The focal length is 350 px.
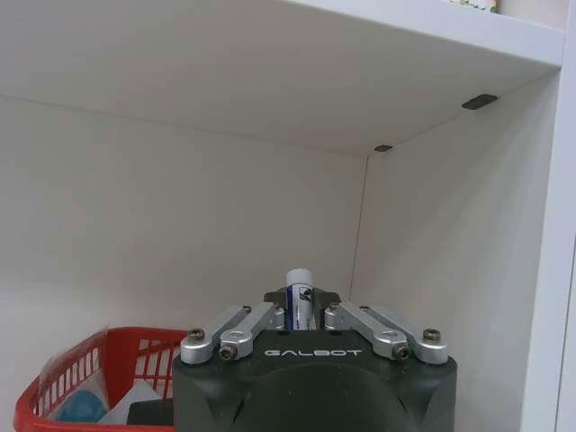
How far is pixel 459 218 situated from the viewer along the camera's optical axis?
224 mm

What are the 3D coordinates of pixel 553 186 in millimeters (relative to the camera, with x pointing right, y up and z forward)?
(126, 15, 164)

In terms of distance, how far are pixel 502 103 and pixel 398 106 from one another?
6.1cm

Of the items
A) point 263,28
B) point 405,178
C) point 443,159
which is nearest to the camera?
point 263,28

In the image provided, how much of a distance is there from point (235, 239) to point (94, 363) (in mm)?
170

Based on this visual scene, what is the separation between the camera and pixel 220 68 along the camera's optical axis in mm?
214

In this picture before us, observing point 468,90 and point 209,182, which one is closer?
point 468,90

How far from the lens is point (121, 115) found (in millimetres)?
348

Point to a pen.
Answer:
[299, 286]

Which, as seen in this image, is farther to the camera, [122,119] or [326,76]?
[122,119]

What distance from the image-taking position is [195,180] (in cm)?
37.1

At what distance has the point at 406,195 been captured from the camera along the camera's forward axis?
29.8cm

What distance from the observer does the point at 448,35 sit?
0.154m

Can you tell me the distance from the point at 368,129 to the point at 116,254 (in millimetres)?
274

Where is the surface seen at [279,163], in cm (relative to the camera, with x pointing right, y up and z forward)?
(-0.6, 6.1, 38.3)

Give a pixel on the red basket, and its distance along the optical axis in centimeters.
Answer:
(63,378), 25.8 centimeters

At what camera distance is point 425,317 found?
0.245 m

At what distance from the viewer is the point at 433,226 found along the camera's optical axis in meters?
0.252
